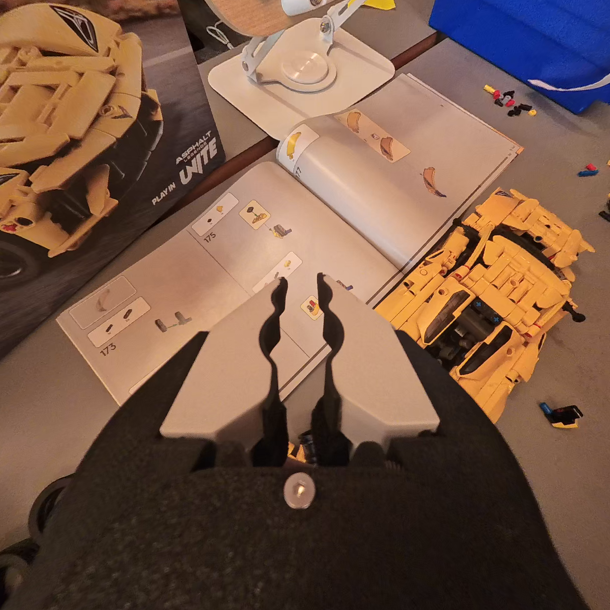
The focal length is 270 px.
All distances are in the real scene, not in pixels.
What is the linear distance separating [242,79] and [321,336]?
0.356 metres

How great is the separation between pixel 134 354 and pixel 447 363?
0.258 meters

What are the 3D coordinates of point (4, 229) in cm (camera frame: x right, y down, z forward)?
(-20.0, -5.0, 18.1)

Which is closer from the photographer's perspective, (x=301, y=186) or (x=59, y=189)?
(x=59, y=189)

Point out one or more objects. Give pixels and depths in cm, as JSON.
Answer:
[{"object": "counter", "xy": [37, 416], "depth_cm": 21.8}, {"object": "booklet", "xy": [262, 246], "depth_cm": 26.6}]

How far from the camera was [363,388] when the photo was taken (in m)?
0.074

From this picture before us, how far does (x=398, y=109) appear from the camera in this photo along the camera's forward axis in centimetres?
35.5

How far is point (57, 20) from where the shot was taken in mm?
149

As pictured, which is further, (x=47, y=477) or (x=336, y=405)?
(x=47, y=477)

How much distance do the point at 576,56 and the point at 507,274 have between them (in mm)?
362

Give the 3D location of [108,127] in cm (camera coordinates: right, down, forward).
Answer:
(-14.3, -12.9, 19.6)

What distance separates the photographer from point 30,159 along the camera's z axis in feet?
0.563

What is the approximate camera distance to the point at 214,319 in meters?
0.248

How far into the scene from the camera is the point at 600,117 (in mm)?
374

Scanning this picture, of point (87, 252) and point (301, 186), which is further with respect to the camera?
point (301, 186)

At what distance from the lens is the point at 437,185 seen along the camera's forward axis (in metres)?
0.312

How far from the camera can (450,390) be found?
7.3cm

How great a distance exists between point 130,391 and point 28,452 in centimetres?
8.3
